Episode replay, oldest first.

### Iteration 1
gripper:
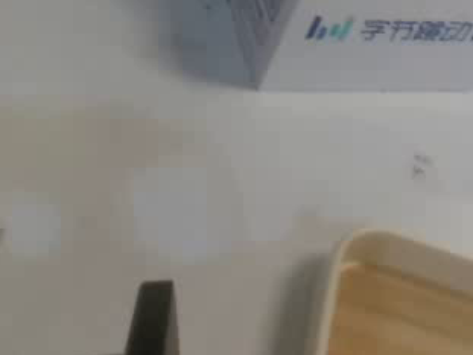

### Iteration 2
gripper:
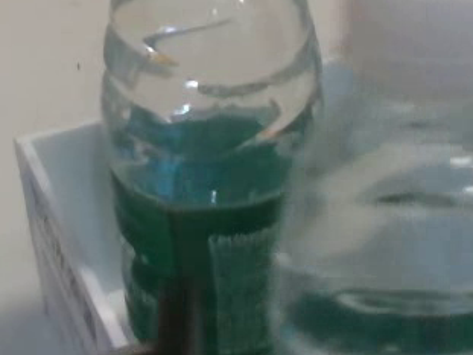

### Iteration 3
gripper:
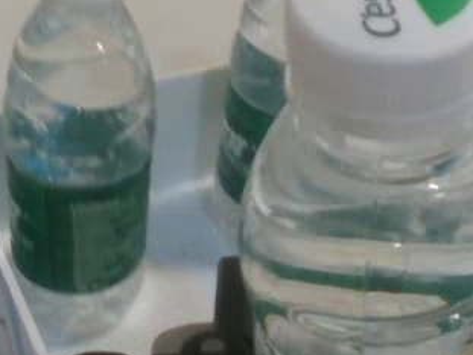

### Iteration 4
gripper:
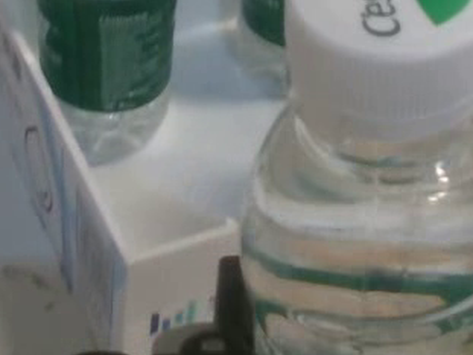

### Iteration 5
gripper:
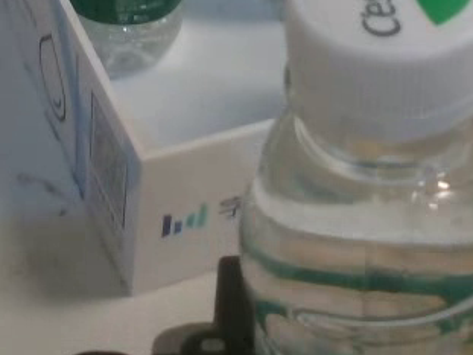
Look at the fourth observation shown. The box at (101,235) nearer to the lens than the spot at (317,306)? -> Nope
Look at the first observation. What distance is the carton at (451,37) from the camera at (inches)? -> 15.2 inches
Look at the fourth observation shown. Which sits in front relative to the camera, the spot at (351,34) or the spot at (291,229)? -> The spot at (351,34)
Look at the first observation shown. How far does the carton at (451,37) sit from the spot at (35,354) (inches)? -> 8.3 inches
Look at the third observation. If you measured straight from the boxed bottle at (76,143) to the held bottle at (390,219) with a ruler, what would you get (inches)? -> 8.5 inches
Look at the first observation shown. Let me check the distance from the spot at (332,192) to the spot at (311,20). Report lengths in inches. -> 2.7 inches
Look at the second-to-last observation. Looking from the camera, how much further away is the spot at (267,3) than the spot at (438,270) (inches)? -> 11.5 inches
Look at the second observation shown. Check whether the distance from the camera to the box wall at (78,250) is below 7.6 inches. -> Nope
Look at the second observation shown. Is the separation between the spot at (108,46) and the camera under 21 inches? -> Yep
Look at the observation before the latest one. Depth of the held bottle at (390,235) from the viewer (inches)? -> 5.7 inches
